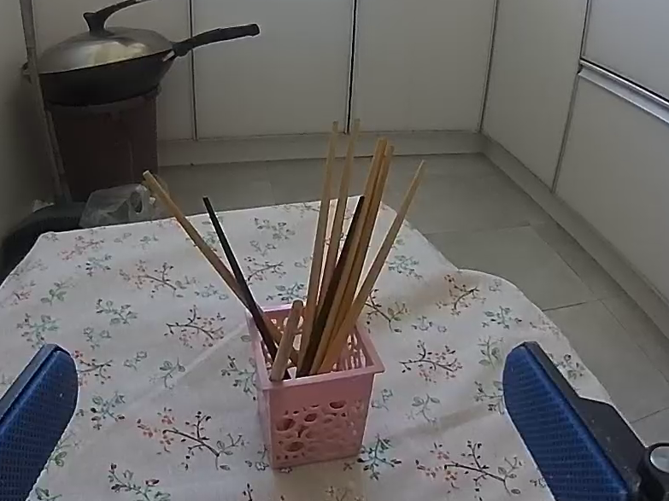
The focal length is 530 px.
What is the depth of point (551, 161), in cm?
113.6
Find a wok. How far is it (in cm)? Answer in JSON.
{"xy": [105, 64], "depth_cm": 90.4}
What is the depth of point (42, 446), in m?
0.09
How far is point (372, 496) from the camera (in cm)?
32.8
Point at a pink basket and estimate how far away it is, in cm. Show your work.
Position in the image: (314, 419)
Endpoints: (258, 397), (372, 384)
Span in pixels = √((372 − 258)² + (397 − 384)²) = 115 px
Actual span ≈ 7.3 cm
Distance from the camera = focal length × actual span / span in pixels = 530 × 7.3 / 115 = 33.6 cm
